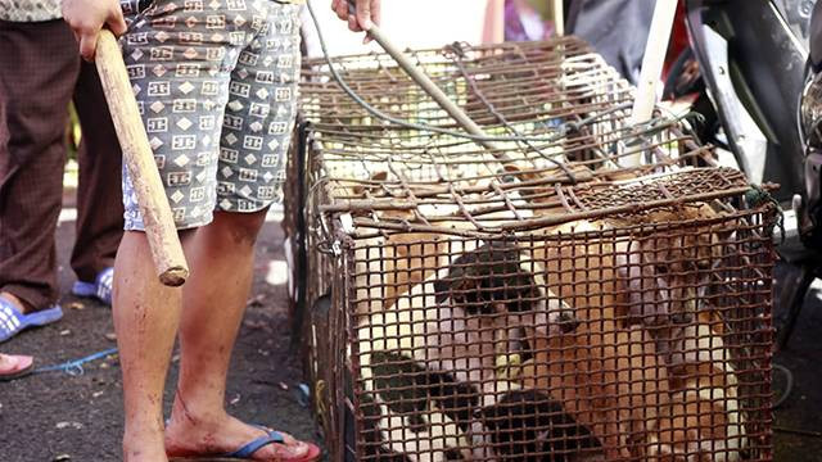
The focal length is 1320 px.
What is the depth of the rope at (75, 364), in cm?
436.7
